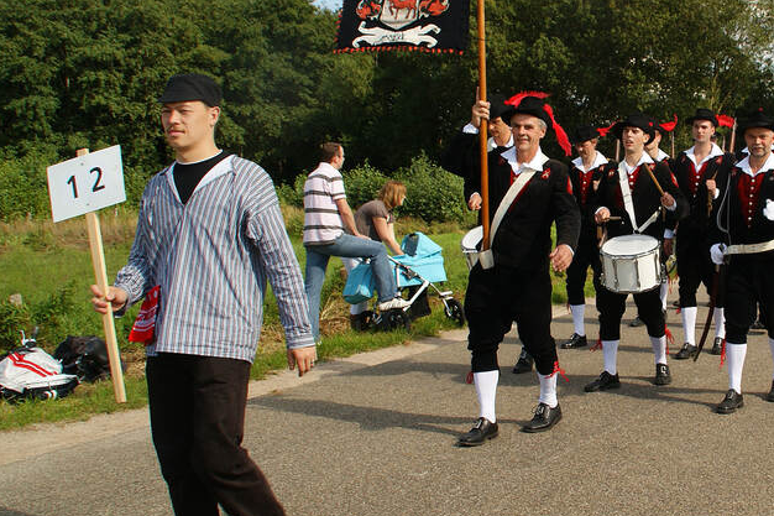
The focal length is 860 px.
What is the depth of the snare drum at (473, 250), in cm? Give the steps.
Opposite edges: (476, 226), (470, 270)
True span ~ 33.7 cm
Span in pixels = sqrt((476 - 470)**2 + (270 - 226)**2) = 44 px
Distance = focal length * true span / span in pixels = 860 * 33.7 / 44 = 658.7 cm
